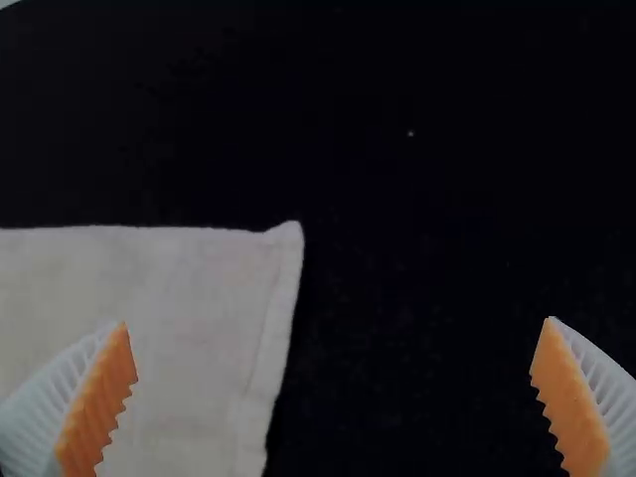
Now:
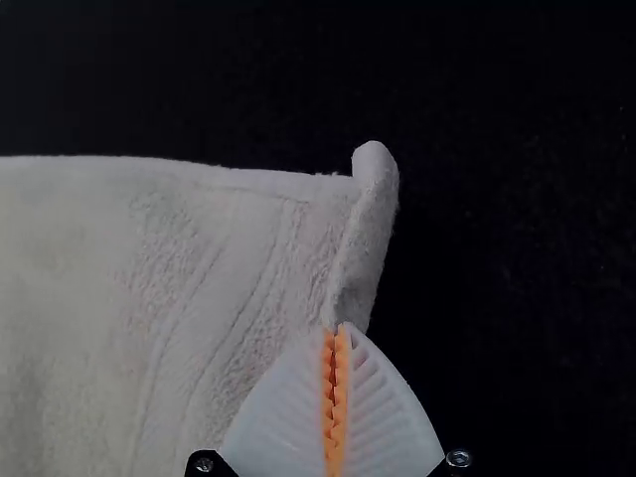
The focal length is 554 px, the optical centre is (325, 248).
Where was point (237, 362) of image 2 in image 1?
[167, 319]
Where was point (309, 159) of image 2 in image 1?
[192, 216]
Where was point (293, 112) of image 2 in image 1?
[180, 191]
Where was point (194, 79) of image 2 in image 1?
[111, 172]
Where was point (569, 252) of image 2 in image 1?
[339, 247]
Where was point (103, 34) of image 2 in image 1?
[30, 137]
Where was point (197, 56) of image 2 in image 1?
[110, 156]
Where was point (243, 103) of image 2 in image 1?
[147, 187]
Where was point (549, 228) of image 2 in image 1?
[327, 236]
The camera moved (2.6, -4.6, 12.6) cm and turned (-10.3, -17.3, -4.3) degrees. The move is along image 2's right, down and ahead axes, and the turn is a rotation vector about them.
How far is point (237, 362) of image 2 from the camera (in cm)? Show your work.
In image 1: (167, 319)
Lens distortion: too large to triangulate
Estimated depth: about 14.2 cm
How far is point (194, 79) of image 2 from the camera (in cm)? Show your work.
In image 1: (111, 172)
Lens distortion: too large to triangulate
Estimated depth: about 22.6 cm
